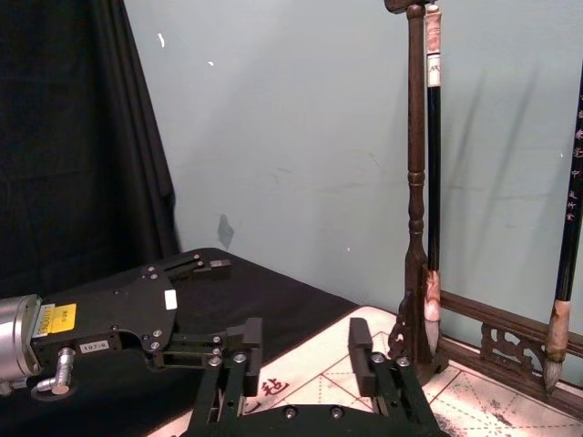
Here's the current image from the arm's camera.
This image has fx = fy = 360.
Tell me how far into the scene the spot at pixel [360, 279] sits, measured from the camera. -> 49.9 cm
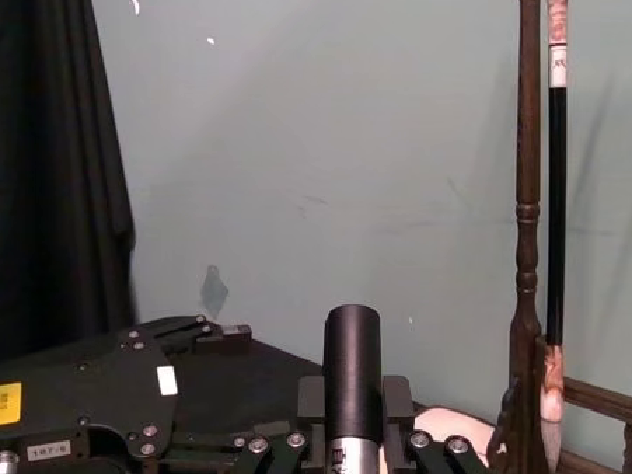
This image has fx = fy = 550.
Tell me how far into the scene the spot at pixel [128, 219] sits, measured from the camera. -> 86.9 cm
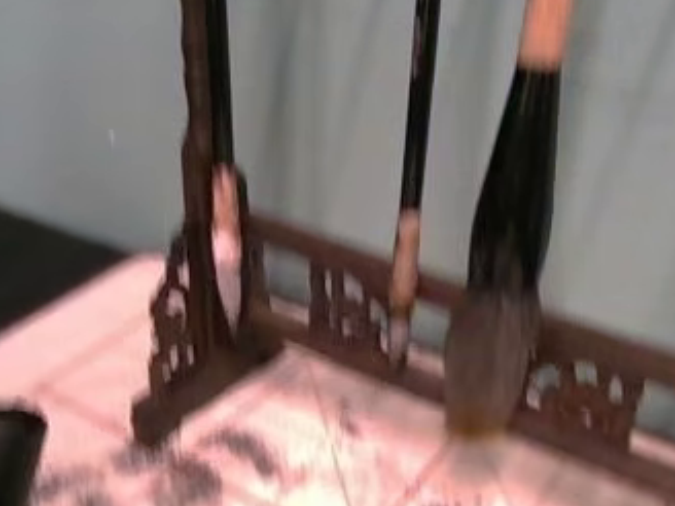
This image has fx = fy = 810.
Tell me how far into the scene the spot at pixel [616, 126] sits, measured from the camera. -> 35.6 cm
